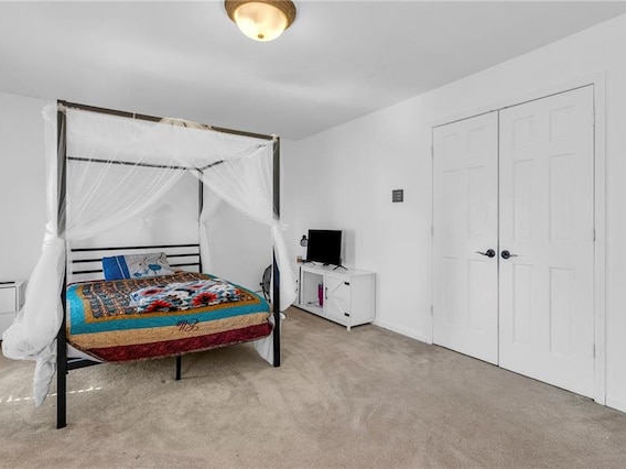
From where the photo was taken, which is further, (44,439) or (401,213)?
(401,213)

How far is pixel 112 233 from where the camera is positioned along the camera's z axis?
4.70 metres

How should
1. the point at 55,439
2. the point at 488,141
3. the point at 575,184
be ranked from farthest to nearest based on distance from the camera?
the point at 488,141 > the point at 575,184 > the point at 55,439

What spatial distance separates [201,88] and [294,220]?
9.12ft

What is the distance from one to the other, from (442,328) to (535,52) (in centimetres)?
260

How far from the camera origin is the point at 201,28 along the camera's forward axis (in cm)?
260

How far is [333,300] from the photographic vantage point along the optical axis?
4583mm

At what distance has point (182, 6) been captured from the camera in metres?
2.34

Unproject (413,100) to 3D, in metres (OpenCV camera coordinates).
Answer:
(1.11, -1.47, 3.94)

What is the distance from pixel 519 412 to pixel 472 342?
0.99 meters

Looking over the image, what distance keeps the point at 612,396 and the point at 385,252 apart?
2.44m

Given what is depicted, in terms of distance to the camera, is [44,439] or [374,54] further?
[374,54]

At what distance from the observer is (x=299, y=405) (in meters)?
2.55

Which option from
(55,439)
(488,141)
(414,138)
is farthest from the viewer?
(414,138)

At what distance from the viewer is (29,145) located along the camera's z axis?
418 cm

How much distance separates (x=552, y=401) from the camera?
2.52m

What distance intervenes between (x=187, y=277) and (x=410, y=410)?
2.94m

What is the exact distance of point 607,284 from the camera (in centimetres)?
244

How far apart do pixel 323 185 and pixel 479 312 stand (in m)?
2.93

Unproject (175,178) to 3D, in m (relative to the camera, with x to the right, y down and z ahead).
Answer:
(-1.17, -0.48, 3.17)

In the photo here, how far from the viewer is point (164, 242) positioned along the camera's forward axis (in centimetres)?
508

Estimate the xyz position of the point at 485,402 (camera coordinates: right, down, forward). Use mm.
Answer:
(1233, 1201, 2534)

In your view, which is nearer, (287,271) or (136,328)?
(136,328)
